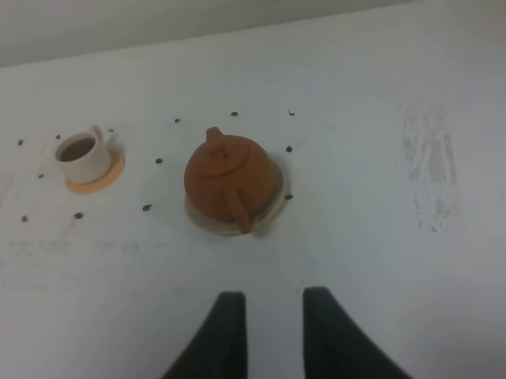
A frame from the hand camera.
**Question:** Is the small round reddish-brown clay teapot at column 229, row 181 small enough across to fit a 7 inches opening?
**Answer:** yes

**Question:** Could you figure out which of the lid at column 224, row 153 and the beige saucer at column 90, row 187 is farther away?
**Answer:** the beige saucer

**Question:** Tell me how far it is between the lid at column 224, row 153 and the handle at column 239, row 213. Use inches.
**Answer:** 2.4 inches

